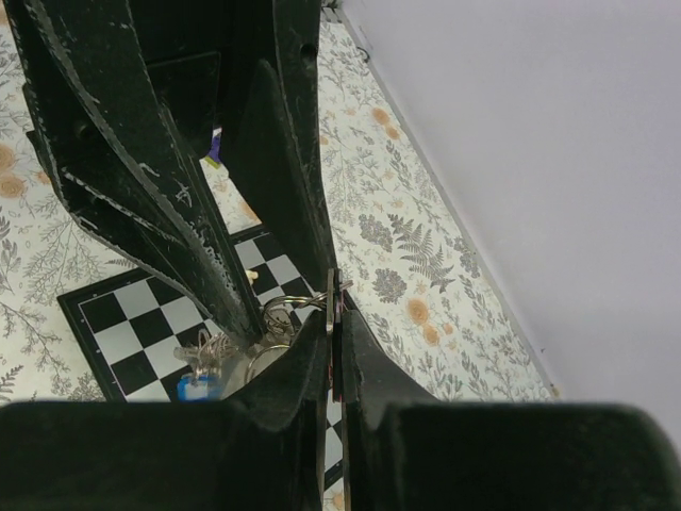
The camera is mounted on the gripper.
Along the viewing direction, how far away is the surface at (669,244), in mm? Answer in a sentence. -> Measured from the camera, the surface at (669,244) is 604 millimetres away.
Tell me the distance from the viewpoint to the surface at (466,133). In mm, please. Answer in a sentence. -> Along the camera's viewing axis, the surface at (466,133) is 815 millimetres out.
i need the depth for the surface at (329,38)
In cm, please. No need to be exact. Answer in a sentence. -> The camera sees the surface at (329,38) at a depth of 90 centimetres.
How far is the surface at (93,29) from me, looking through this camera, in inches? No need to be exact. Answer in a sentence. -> The surface at (93,29) has a depth from the camera of 4 inches.
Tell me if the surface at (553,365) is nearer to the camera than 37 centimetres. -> Nope
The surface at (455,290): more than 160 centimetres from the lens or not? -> Nope
